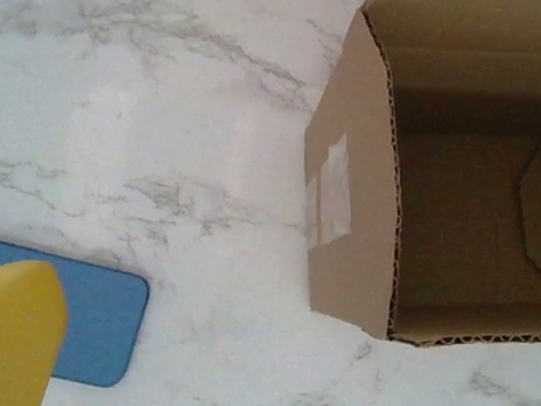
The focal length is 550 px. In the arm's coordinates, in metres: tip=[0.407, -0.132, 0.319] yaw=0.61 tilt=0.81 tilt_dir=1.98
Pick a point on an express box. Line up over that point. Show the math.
Express box: pixel (506, 212)
Where the gripper would land: (252, 283)
Offset right in the image ≈ 0.192 m
Offset up in the image ≈ 0.055 m
Image right, in the arm's axes = (cos(yaw), sin(yaw)) = (cos(0.61), sin(0.61)) = (0.820, 0.573)
Image up, in the arm's axes = (-sin(yaw), cos(yaw)) = (-0.573, 0.820)
Move = offset right * image right + offset up * image up = 0.192 * (0.820, 0.573) + 0.055 * (-0.573, 0.820) = (0.126, 0.155) m
Target = tip + move = (0.407, -0.132) + (0.126, 0.155) = (0.533, 0.023) m
Distance to move = sqrt(0.126^2 + 0.155^2) = 0.200 m
Lined up before the move (within 0.02 m)? 0.200 >= 0.02, so no
